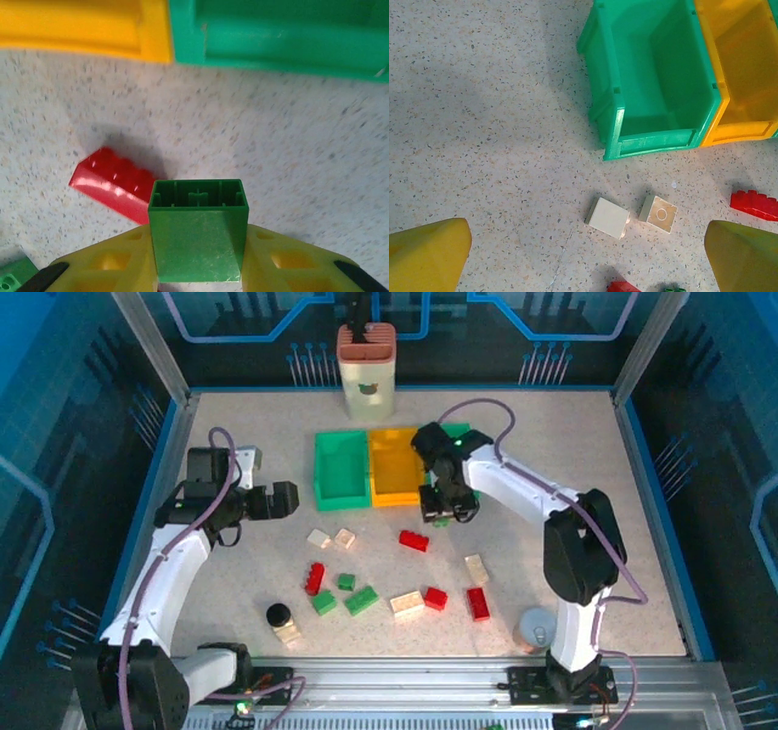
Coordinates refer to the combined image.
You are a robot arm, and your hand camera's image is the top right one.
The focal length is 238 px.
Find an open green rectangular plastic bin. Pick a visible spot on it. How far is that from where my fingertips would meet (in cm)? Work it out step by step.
Where the fingertips would meet: at (586, 232), depth ≈ 9.3 cm
Open green rectangular plastic bin: at (649, 79), depth ≈ 32.0 cm
Forward = object depth − fingertip depth = 32.0 − 9.3 = 22.7 cm
Right of the fingertips ≈ 8.9 cm
Down from the fingertips ≈ -12.4 cm
Total distance = √(forward² + right² + down²) = √(22.7² + 8.9² + (-12.4)²) = 27.4 cm
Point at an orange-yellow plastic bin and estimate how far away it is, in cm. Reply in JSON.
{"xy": [747, 61], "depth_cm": 32.4}
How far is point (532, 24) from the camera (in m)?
0.29
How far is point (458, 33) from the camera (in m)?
0.27
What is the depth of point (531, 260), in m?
0.23
